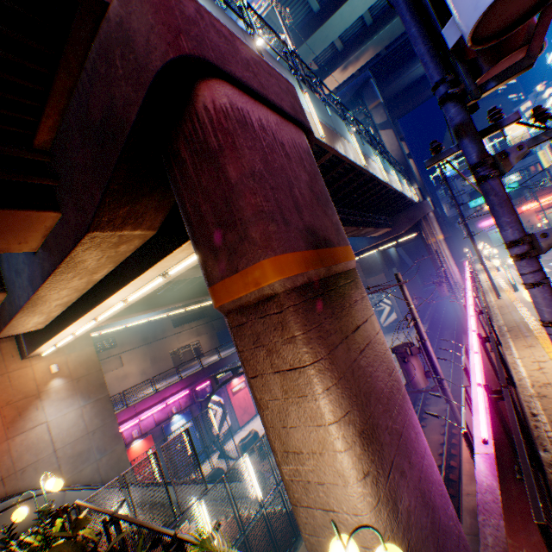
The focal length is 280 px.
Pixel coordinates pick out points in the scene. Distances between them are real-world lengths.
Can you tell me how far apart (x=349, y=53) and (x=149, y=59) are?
29.3 meters

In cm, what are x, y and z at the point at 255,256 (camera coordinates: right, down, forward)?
(-28, -26, 375)

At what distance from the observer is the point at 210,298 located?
36.5 m

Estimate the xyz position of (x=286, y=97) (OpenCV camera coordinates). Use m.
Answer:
(0.23, -3.84, 5.92)

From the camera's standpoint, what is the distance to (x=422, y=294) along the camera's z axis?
220 ft

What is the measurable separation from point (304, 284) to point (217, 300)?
53.8 inches

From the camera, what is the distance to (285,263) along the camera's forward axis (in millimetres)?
3805

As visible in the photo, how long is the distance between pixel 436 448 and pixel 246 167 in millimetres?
20622

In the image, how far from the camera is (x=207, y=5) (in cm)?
636

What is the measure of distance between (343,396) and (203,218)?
327 cm

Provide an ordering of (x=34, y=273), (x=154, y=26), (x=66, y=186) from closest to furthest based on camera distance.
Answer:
1. (x=154, y=26)
2. (x=66, y=186)
3. (x=34, y=273)

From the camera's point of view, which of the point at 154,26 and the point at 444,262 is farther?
the point at 444,262

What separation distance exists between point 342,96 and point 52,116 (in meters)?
35.6

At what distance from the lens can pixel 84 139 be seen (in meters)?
4.83

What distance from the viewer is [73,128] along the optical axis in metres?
4.99

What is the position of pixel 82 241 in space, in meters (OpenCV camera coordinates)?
(-3.83, -0.69, 5.45)

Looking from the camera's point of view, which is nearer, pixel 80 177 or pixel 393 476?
pixel 393 476

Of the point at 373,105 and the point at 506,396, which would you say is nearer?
the point at 506,396

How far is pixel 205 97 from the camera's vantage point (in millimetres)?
3938

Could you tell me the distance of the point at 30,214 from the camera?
5.43m

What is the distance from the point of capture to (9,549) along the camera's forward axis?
20.8 feet

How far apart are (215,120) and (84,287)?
7143 millimetres

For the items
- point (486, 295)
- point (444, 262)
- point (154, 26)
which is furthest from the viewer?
point (444, 262)
